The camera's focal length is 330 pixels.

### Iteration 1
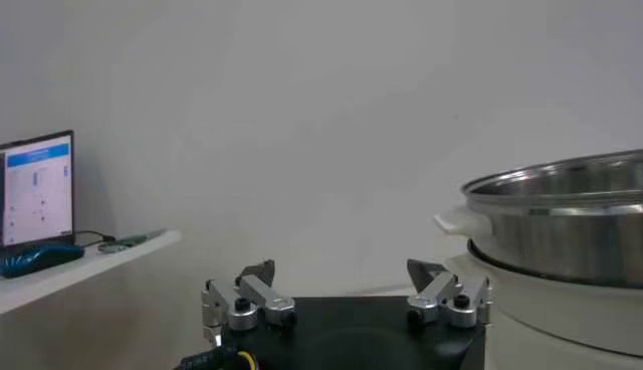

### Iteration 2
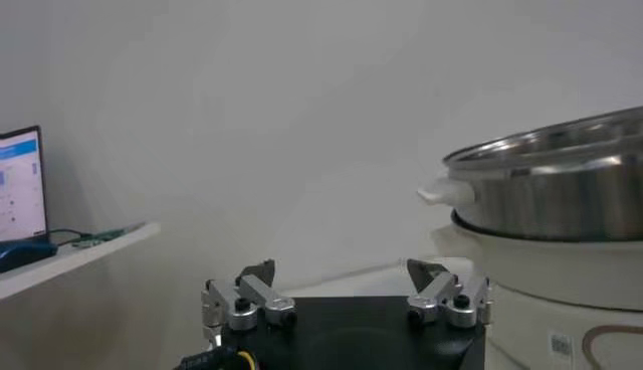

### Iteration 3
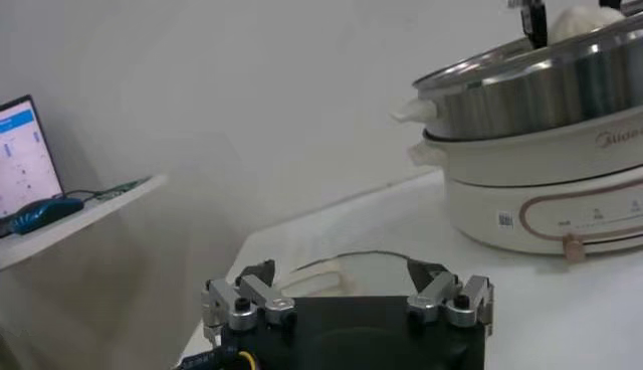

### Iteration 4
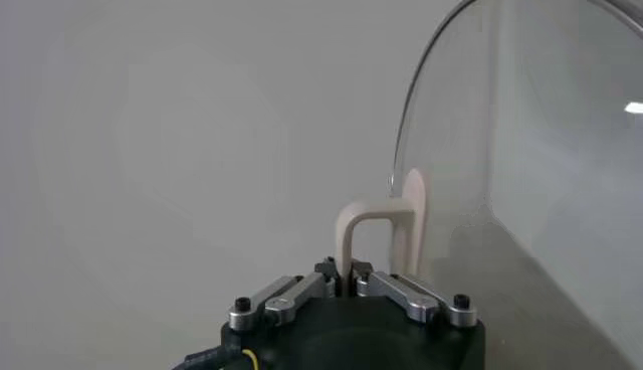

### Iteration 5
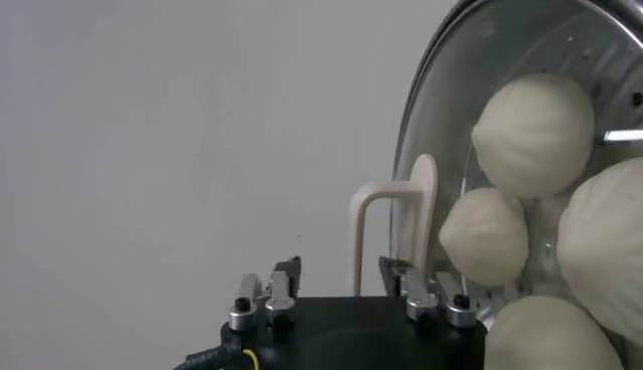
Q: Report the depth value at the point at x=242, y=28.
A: 47.7cm.
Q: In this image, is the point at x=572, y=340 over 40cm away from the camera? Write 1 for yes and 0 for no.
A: 0
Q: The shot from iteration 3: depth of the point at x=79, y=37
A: 69.8cm.
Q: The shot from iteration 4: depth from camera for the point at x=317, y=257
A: 70.5cm.
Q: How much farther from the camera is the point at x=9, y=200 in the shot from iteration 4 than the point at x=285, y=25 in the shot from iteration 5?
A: 21.0cm.
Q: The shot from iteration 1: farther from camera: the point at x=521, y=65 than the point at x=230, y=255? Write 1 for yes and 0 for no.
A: 0
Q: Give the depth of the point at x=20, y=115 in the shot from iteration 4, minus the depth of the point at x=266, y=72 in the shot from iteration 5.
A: 13.6cm.
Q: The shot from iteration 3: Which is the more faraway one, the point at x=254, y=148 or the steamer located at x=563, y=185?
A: The point at x=254, y=148.
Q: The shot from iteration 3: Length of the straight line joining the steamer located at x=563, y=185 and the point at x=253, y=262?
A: 50.2cm.
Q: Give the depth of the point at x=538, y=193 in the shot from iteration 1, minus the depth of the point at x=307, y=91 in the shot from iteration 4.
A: -10.4cm.
